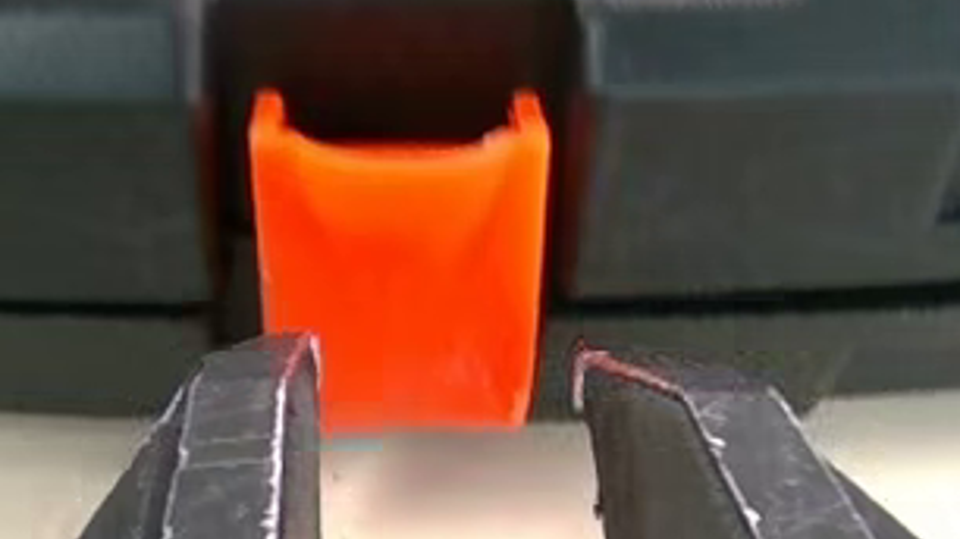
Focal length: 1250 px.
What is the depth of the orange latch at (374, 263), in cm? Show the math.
Real span ≈ 2.5 cm
Edge pixels: (255, 263), (547, 263)
Span in pixels = 547 - 255 = 292 px
Depth = focal length × real span / span in pixels = 1250 × 2.5 / 292 = 10.7 cm
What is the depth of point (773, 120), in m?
0.111
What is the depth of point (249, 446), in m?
0.074
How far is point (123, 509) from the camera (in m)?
0.070
